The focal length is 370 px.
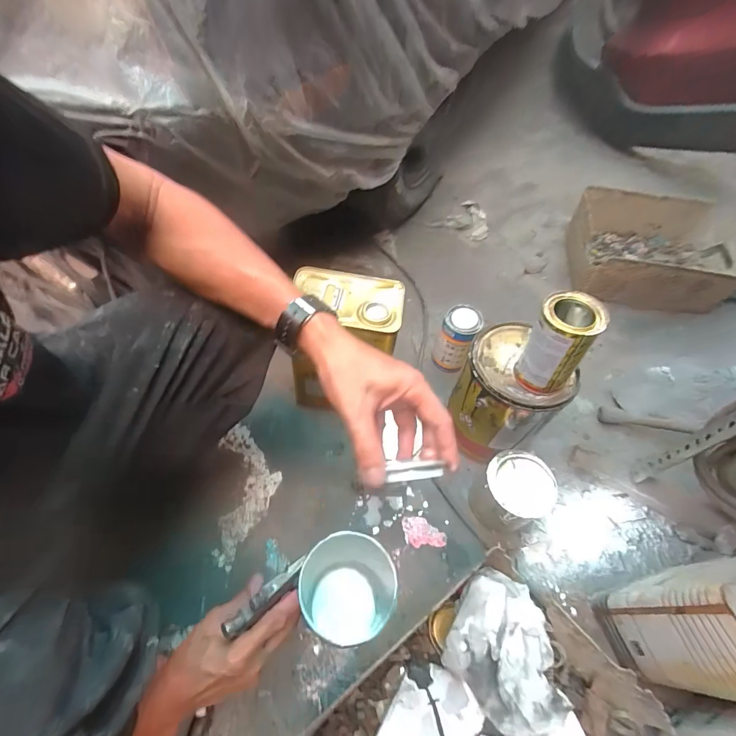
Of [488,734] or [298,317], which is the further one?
[488,734]

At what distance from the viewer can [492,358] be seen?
0.565 m

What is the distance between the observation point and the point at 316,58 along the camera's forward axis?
49.1cm

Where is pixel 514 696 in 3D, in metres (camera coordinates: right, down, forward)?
(0.164, 0.367, 0.417)

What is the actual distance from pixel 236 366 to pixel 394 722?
45.8 cm

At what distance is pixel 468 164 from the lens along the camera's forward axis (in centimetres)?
128.6

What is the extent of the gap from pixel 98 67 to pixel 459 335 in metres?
0.605

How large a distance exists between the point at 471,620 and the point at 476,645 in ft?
0.079

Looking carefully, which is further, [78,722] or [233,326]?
[233,326]

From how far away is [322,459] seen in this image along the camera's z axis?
675 mm

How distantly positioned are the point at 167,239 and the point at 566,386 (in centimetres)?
52.0

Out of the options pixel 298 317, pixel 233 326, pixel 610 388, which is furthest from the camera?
pixel 610 388

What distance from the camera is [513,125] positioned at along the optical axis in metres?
1.345

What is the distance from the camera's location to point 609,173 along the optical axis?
128.8 cm

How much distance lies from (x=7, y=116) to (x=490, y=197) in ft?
4.288

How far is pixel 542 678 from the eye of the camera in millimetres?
427

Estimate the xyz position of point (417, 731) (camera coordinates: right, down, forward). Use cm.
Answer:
(5.9, 42.9, 43.9)

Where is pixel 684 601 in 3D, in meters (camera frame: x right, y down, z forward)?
(0.335, 0.248, 0.395)

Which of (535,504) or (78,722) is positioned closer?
(78,722)

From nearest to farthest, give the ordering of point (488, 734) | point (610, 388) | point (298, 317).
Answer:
point (298, 317) < point (488, 734) < point (610, 388)

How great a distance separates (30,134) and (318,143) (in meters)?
0.413

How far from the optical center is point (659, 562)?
590 mm

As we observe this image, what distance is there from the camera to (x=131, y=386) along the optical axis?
0.346 meters
